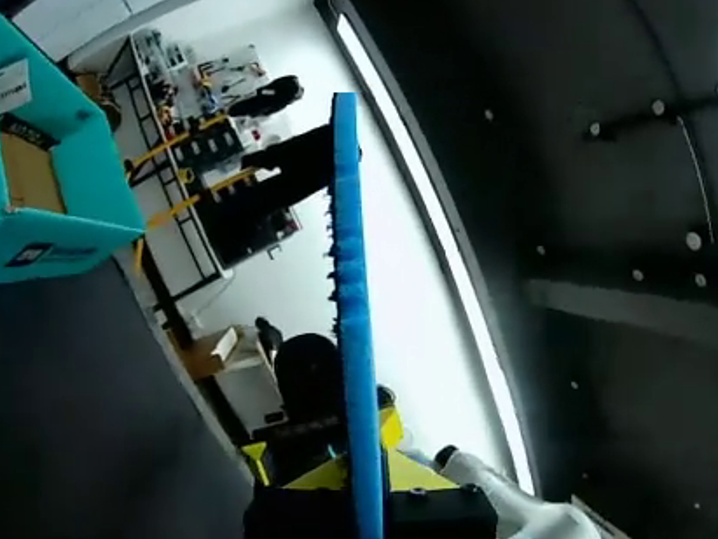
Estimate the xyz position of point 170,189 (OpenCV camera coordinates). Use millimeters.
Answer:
(-1663, -747, 2922)

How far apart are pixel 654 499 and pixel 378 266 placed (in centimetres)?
382.4

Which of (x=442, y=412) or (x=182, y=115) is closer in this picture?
(x=182, y=115)

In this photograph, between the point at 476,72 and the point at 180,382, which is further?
the point at 476,72

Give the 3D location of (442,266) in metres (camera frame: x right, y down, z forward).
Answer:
(0.803, -0.041, 3.492)

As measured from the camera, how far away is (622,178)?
1.942 m

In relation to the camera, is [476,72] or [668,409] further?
[476,72]

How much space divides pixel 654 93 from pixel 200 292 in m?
3.559

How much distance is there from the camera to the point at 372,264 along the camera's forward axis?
330.4 cm

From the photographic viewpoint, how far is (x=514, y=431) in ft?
11.068

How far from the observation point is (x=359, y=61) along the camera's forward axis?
293.0 centimetres

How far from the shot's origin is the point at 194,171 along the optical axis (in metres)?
2.506

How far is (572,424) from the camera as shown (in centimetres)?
351.7

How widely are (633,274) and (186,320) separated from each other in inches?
137.48

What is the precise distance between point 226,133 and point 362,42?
1.428m

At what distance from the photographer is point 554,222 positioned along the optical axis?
2812mm

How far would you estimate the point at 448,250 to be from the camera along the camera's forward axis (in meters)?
3.177

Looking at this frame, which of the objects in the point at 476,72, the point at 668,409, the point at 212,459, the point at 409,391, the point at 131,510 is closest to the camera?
the point at 131,510

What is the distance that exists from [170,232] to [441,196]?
7.717 feet

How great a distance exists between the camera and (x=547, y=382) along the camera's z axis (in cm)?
340.2

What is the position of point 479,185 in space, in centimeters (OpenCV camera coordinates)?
(106.3, -76.7, 312.3)

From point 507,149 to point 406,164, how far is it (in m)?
0.952

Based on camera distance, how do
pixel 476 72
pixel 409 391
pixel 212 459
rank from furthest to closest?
pixel 409 391
pixel 476 72
pixel 212 459
